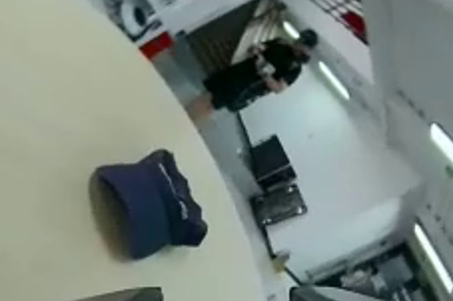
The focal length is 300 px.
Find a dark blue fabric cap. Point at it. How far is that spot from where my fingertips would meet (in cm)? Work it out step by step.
Where the fingertips would meet: at (243, 281), depth ≈ 11.0 cm
Dark blue fabric cap: at (160, 210), depth ≈ 38.7 cm
Forward = object depth − fingertip depth = 38.7 − 11.0 = 27.7 cm
Right of the fingertips ≈ -9.0 cm
Down from the fingertips ≈ 3.6 cm
Total distance = √(forward² + right² + down²) = √(27.7² + (-9.0)² + 3.6²) = 29.3 cm
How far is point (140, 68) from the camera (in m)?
0.73
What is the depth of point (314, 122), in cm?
539.3
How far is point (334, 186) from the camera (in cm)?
476.8
